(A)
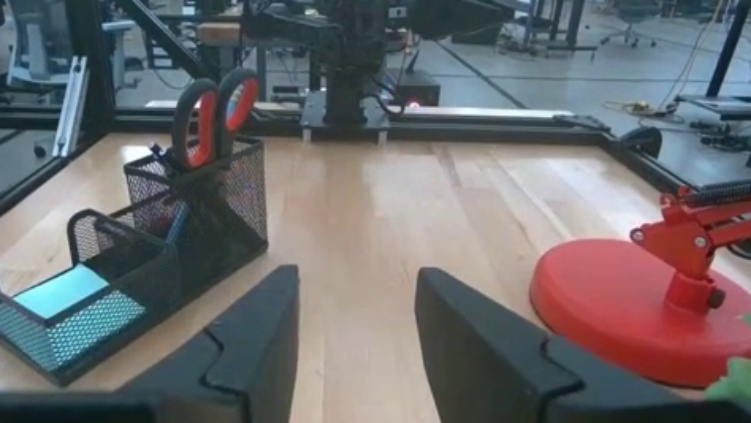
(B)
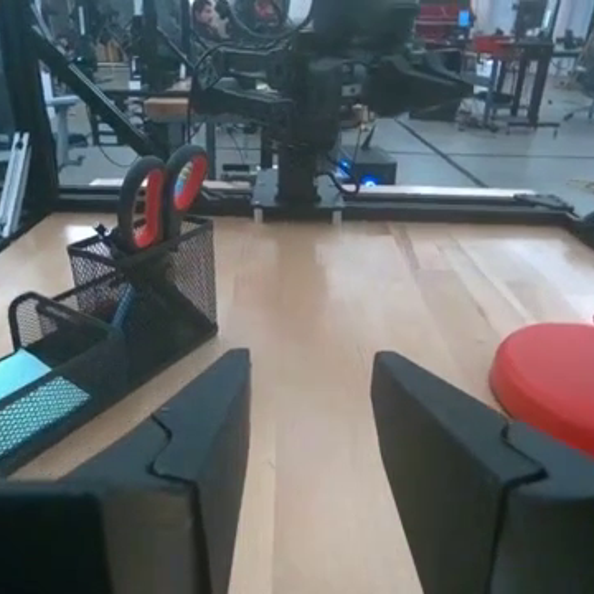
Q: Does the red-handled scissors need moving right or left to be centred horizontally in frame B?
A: right
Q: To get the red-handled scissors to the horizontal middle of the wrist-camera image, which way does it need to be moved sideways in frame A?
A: right
